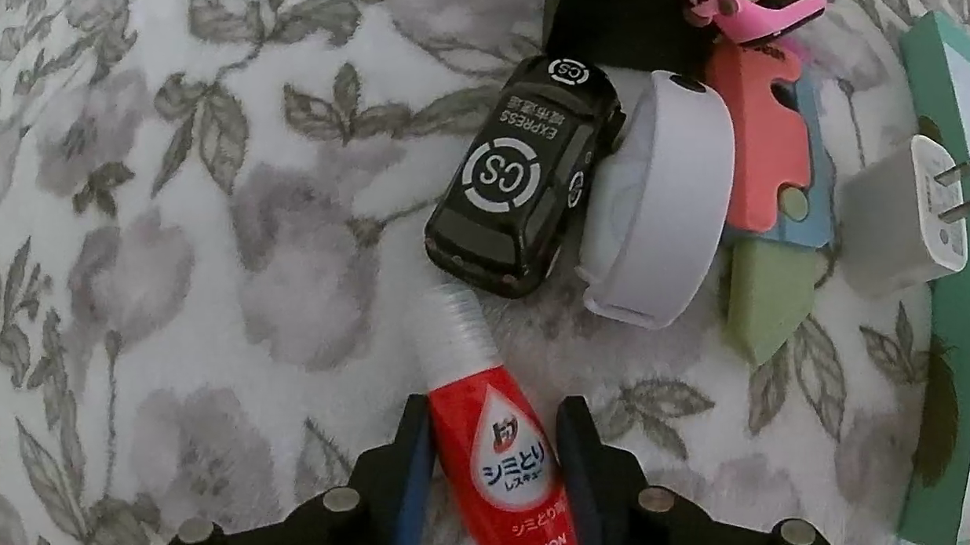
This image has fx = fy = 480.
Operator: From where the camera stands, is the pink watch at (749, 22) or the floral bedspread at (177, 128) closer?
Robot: The pink watch
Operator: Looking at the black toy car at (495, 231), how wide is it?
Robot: 2.8 centimetres
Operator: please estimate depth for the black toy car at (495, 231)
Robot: 10.4 centimetres
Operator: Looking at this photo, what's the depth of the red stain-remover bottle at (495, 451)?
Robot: 10.1 centimetres
